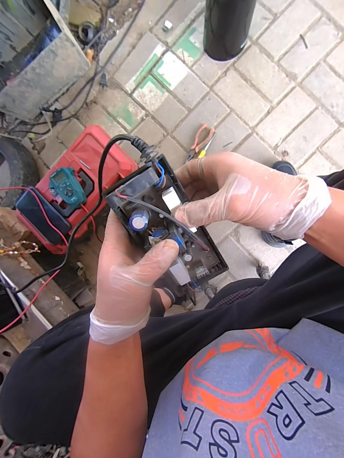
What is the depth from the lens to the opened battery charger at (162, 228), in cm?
21.1
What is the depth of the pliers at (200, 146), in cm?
65.1
